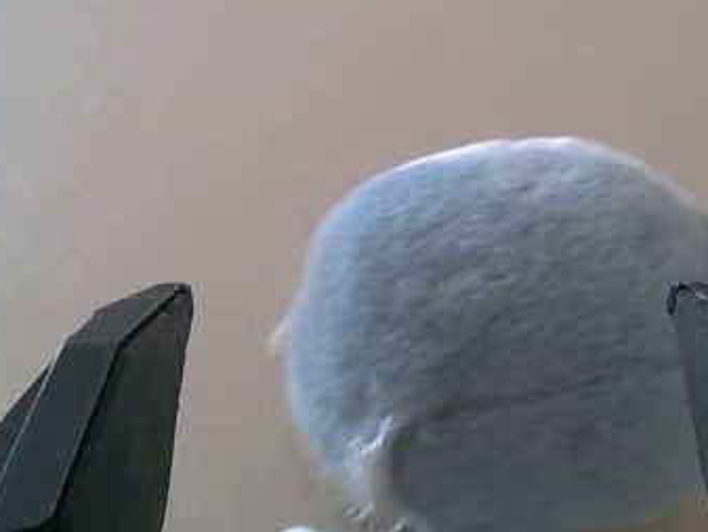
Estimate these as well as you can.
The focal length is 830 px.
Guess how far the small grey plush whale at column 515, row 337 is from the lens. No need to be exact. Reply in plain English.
Measured from the camera, the small grey plush whale at column 515, row 337 is 5 inches away.
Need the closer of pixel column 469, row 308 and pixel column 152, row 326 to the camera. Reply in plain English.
Pixel column 469, row 308 and pixel column 152, row 326 differ in depth, and the closer of them is pixel column 152, row 326.
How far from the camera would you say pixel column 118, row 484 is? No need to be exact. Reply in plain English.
From the viewpoint of this photo, pixel column 118, row 484 is 4 inches away.
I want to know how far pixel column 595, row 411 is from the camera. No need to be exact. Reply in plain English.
Pixel column 595, row 411 sits 5 inches from the camera.
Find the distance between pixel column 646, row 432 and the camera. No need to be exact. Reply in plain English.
Relative to the camera, pixel column 646, row 432 sits at a depth of 5 inches.
